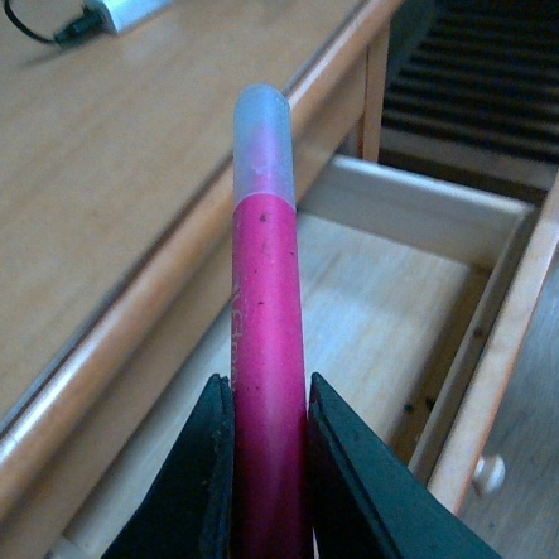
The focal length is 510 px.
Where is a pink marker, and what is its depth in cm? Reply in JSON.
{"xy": [271, 534], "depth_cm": 8.1}
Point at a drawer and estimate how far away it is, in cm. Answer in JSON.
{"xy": [423, 269], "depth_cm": 41.6}
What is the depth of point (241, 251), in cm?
11.5
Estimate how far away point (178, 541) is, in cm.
6.2
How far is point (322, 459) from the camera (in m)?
0.081
